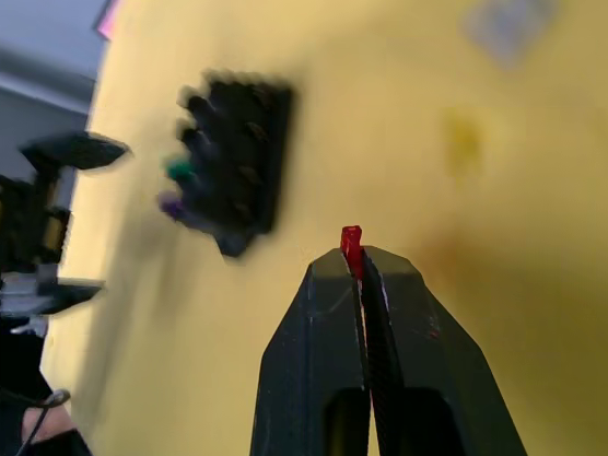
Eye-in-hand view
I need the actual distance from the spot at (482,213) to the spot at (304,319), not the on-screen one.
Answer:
54mm
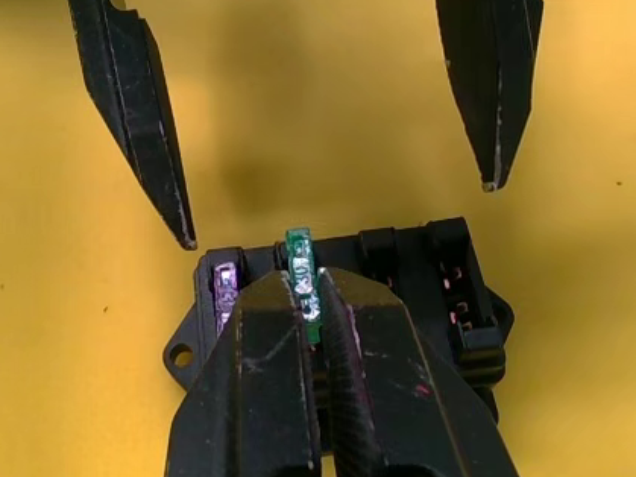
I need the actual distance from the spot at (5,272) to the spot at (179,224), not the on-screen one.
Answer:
56mm
